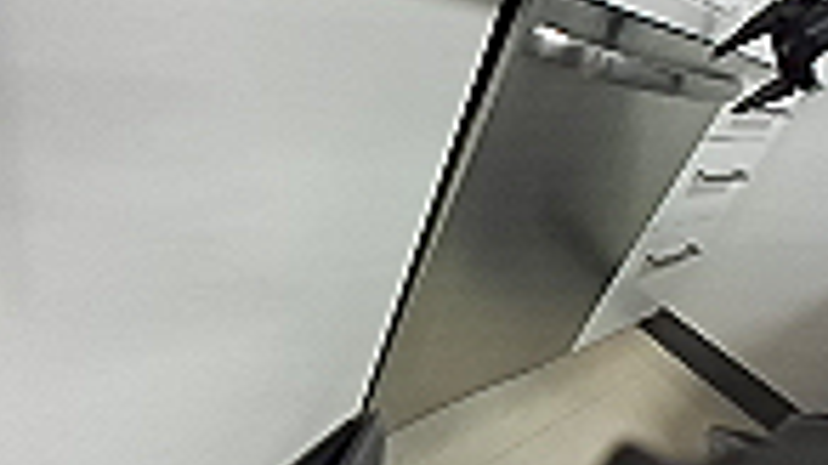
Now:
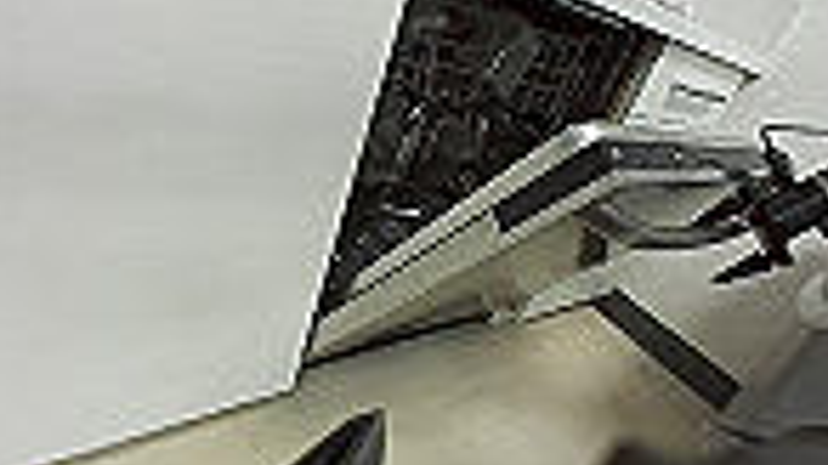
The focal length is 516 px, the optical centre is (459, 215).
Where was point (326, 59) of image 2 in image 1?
[400, 119]
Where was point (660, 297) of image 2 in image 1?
[710, 316]
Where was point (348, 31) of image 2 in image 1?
[426, 85]
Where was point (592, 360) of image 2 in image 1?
[645, 388]
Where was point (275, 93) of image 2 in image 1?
[343, 161]
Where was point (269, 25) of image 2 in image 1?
[340, 88]
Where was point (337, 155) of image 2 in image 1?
[405, 219]
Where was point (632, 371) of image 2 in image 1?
[686, 398]
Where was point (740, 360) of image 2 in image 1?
[802, 385]
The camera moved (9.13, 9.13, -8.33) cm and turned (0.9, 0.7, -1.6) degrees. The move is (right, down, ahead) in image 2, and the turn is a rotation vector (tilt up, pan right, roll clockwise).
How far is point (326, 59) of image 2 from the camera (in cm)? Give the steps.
Match in image 1: (400, 119)
Lens distortion: small
Corrected for the turn = (400, 119) rotated by (-0.9, -0.7, 1.6) degrees = (396, 126)
Parallax in x = 396 − 326 = 70 px
Pixels from centre = 396 − 459 = -63 px
Depth = (focal length × move right − pixels from centre × move ahead) / parallax = (516 × 9.13 − (-63) × (-8.33)) / 70 = (4711.08 − 524.79) / 70 = 4186.29 / 70 = 59.8 cm
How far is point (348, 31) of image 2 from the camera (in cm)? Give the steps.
Match in image 1: (426, 85)
Lens distortion: small
Corrected for the turn = (426, 85) rotated by (-0.9, -0.7, 1.6) degrees = (423, 93)
Parallax in x = 423 − 348 = 75 px
Pixels from centre = 423 − 459 = -36 px
Depth = (focal length × move right − pixels from centre × move ahead) / parallax = (516 × 9.13 − (-36) × (-8.33)) / 75 = (4711.08 − 299.88) / 75 = 4411.2 / 75 = 58.8 cm
